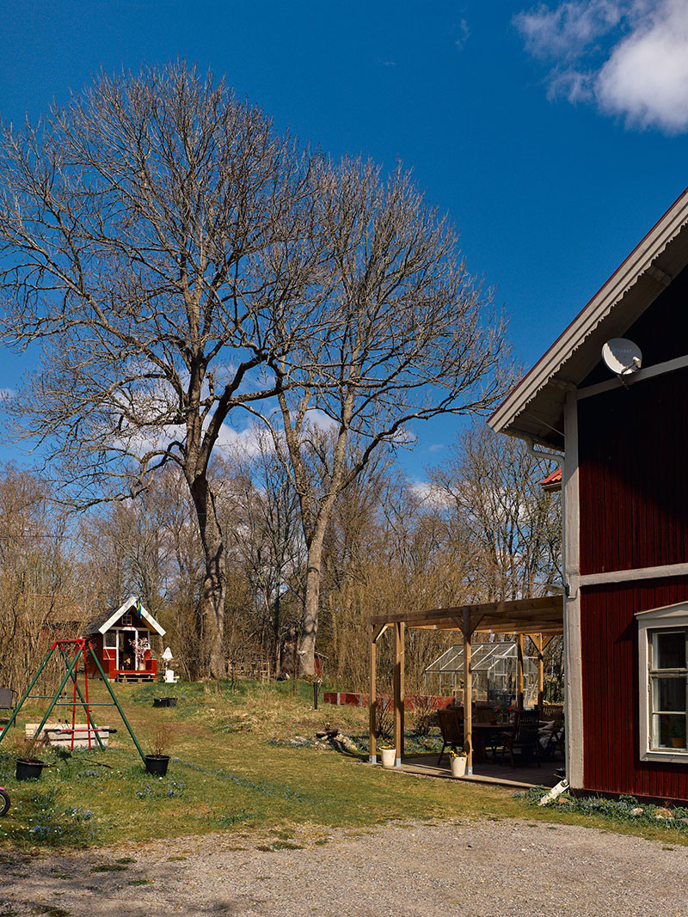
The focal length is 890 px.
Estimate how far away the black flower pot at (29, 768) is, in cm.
1064.1
